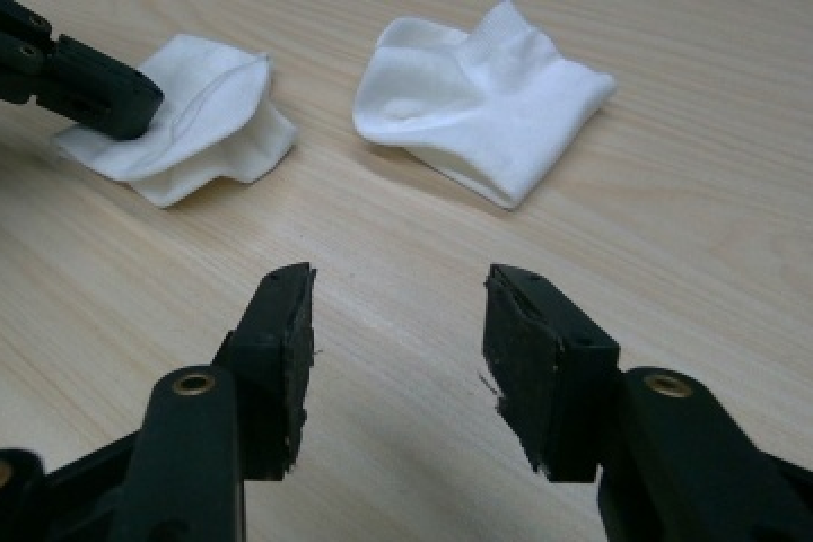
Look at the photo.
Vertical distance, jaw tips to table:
0.044 m
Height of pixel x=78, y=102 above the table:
0.029 m
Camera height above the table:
0.141 m
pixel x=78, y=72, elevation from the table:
0.039 m
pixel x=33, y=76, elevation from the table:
0.044 m
